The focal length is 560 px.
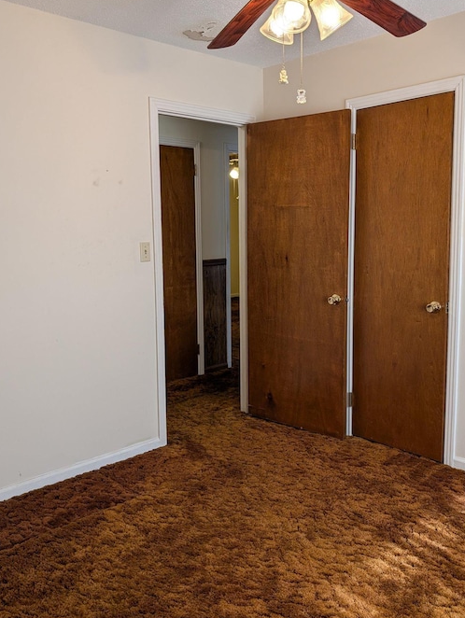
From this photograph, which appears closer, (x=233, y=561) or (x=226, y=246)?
(x=233, y=561)

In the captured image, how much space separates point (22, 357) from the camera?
2809mm

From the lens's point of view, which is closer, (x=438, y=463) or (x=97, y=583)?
(x=97, y=583)

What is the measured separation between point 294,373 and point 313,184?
1.22m

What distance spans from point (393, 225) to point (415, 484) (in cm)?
140

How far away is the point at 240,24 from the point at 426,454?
2.43 m

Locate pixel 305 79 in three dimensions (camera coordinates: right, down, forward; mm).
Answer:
(473, -1480, 3576)

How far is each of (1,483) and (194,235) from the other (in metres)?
2.73

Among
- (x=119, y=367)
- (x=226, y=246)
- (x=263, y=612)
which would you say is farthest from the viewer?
(x=226, y=246)

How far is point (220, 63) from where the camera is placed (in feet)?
11.6

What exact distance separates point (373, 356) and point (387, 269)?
0.54 m

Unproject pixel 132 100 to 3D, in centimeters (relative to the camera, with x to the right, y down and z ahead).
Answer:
(-56, -117, 312)

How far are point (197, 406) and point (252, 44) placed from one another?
249 cm

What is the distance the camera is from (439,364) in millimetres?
3072

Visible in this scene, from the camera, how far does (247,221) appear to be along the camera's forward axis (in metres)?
3.82

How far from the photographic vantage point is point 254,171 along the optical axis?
3.71m

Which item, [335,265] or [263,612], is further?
[335,265]

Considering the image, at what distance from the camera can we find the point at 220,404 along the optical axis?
4217 mm

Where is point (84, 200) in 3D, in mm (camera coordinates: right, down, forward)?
(-789, -580, 2971)

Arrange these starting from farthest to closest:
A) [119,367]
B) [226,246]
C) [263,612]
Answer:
[226,246], [119,367], [263,612]

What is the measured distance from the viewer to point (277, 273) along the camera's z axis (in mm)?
3678

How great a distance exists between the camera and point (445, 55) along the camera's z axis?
2.89 metres

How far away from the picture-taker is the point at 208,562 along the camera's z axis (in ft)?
7.52
